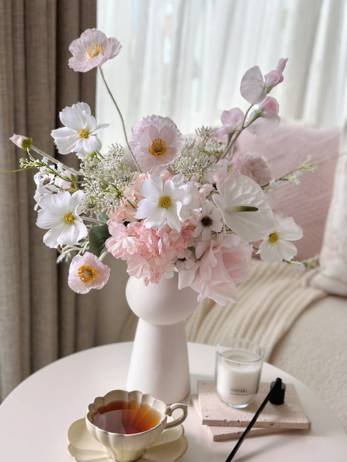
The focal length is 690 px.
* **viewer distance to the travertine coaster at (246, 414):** 105.3 cm
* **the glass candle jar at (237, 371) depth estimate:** 104.5 cm
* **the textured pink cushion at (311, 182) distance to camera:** 174.1 cm
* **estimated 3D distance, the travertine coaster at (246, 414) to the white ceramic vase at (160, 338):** 17.5 cm
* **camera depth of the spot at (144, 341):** 107.0 cm
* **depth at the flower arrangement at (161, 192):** 85.4 cm
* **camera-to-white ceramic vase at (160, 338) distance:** 106.1 cm
